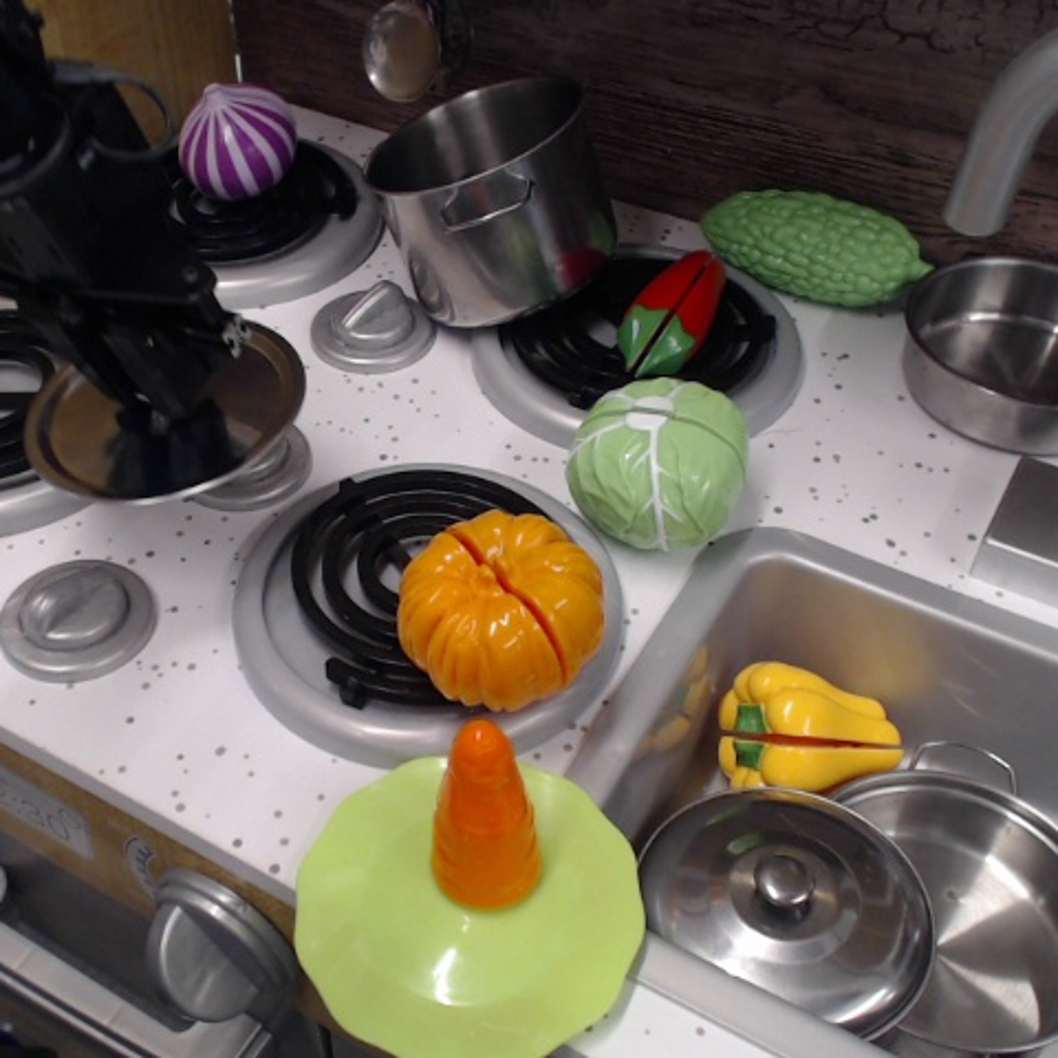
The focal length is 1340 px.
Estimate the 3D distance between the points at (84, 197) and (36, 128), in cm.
2.8
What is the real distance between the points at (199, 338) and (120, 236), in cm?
3.8
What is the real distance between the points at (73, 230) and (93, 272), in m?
0.015
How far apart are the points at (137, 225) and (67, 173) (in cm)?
3.3
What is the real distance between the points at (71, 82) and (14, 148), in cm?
3.1
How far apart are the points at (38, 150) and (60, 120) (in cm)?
1.2
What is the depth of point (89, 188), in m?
0.385
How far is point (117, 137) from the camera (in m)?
0.390
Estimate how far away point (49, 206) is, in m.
0.374
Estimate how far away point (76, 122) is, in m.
0.374
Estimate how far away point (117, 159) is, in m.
0.392
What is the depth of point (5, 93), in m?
0.349
